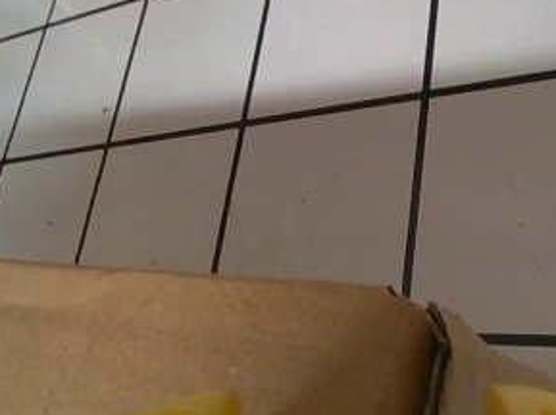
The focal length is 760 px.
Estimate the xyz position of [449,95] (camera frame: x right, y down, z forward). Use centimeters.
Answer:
(7.0, -4.6, 30.3)

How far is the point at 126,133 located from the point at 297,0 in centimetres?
12.2

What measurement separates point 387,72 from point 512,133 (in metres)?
0.070

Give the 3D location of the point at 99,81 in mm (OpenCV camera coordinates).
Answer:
(-106, -76, 462)

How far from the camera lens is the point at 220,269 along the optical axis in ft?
1.148

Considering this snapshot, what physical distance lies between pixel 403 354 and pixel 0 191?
42.5 centimetres

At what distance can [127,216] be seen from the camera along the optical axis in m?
0.401

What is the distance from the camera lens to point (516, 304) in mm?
258

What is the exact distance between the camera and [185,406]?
8.7cm

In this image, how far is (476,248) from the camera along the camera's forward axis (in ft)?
0.900

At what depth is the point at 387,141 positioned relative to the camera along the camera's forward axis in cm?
31.5

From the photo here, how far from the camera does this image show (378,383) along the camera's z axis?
0.100 m

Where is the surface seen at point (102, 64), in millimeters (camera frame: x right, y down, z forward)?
(-105, -87, 466)

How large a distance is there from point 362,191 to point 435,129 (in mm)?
40

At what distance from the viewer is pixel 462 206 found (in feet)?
0.929

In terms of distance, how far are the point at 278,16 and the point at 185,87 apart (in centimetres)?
6.4

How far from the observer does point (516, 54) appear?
29.0 cm
